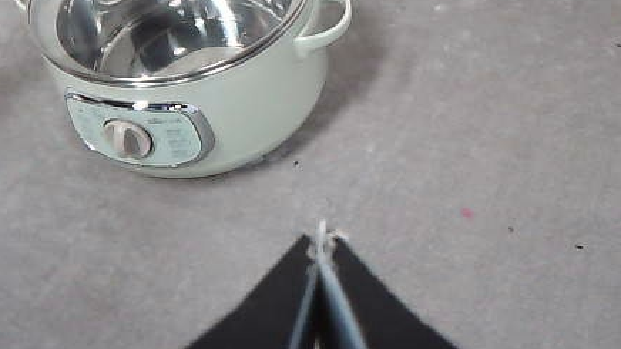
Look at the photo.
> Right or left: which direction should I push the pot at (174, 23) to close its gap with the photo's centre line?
right
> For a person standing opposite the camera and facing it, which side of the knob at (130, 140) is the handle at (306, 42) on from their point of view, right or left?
left
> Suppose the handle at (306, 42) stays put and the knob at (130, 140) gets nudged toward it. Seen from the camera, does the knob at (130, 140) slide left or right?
right
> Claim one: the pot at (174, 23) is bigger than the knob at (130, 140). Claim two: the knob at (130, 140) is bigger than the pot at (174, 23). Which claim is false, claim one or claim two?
claim two
